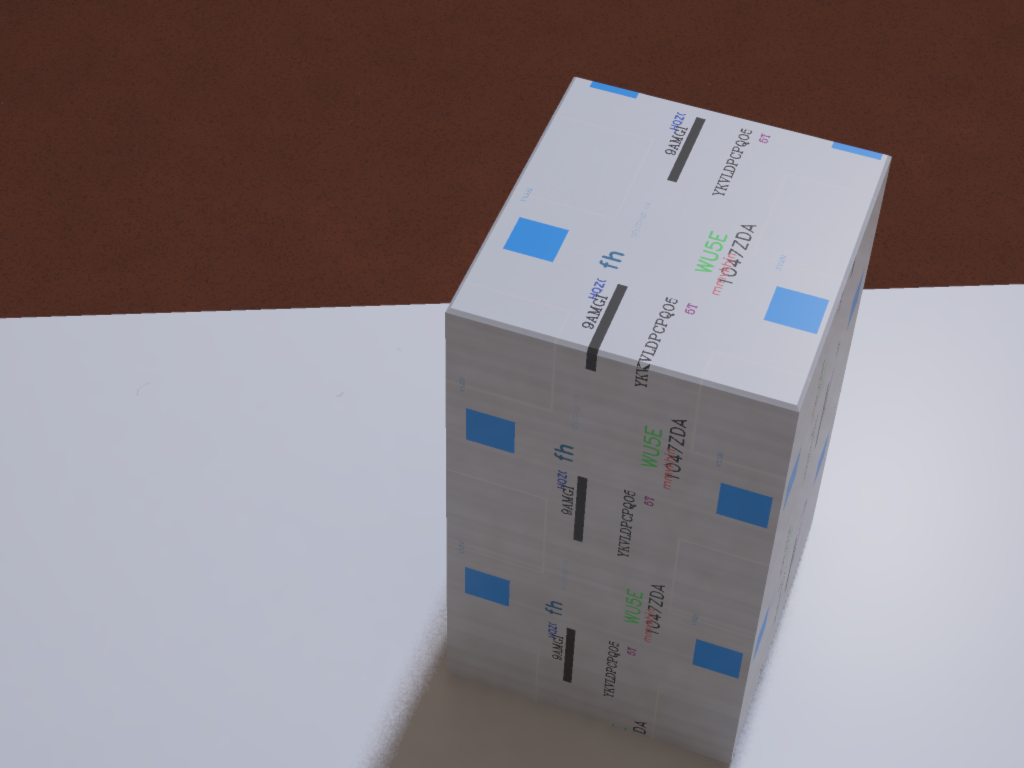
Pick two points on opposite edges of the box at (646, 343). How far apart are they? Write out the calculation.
Physical size ≈ 14.0 cm
Edge pixels: (556, 707), (705, 110)
Size in the image = √((705 - 556)² + (707 - 110)²) = 615 px
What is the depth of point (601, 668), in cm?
43.5
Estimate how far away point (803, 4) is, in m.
1.687
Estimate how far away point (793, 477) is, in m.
0.385
